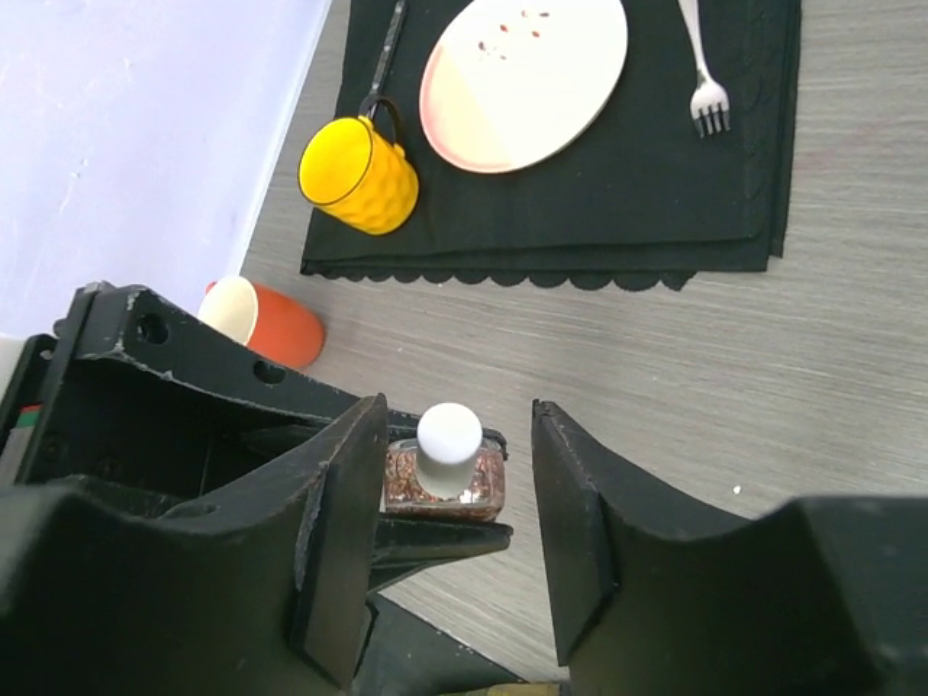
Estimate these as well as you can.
1. If the fork located at (711,109) were shoved sideways into the cap located at (450,434), which side of the fork located at (711,109) would take the hit, left or right, as the camera sees it?
Left
2. Towing the fork located at (711,109) and the cap located at (450,434) away from the lens together, is the fork located at (711,109) the trailing one?
No
3. Does the cap located at (450,434) fail to be nearer the camera than the yellow cup located at (358,180)?
No
4. If this photo were flipped left-to-right, would the fork located at (711,109) appear to the right or left of the cap located at (450,434)?
Left
5. Calling sorted(objects, key=lambda o: o.y) on pixel coordinates with y pointing down, which is first, the orange cup located at (250,312) or the fork located at (711,109)?
The fork
